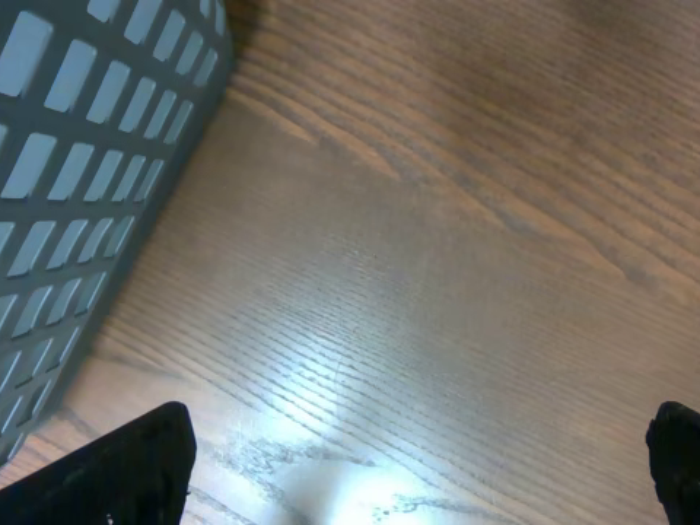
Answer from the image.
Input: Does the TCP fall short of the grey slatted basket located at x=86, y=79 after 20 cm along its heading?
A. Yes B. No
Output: B
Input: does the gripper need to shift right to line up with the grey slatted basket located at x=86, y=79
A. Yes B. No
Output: B
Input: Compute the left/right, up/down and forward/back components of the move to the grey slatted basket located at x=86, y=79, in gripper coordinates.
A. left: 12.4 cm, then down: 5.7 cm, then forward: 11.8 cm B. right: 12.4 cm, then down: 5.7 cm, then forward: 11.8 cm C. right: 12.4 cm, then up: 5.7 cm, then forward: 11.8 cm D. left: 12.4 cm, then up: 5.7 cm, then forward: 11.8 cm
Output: D
